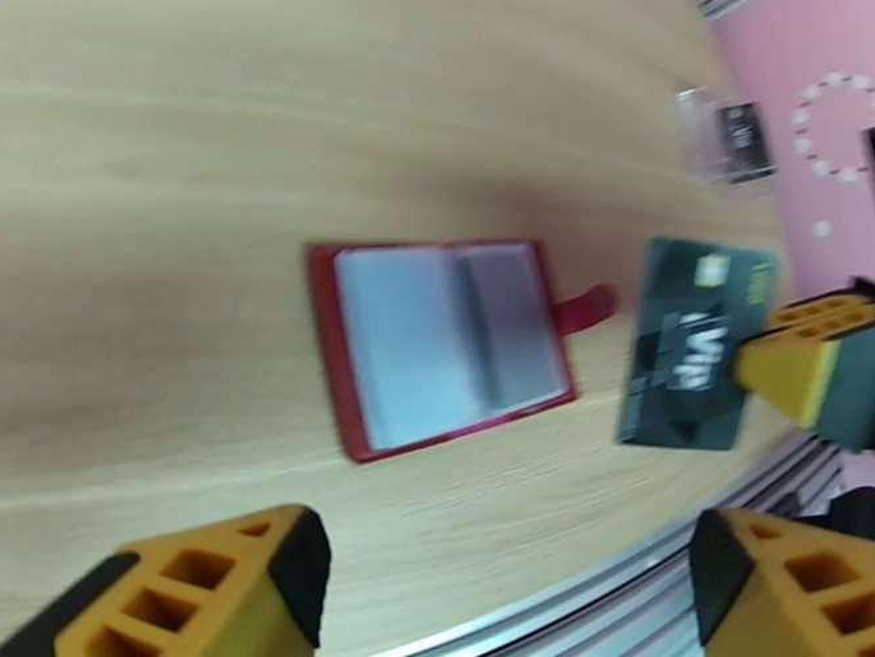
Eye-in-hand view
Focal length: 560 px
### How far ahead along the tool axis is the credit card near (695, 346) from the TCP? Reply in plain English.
10.8 cm along the approach axis.

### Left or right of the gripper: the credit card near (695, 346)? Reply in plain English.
Should be right.

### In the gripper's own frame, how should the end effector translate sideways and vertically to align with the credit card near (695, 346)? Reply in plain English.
The gripper should go 7.3 cm to the right and 3.6 cm down.

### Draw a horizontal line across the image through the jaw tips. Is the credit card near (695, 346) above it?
Yes.

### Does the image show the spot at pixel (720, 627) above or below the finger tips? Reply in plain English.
In the image, the spot at pixel (720, 627) is below the finger tips.

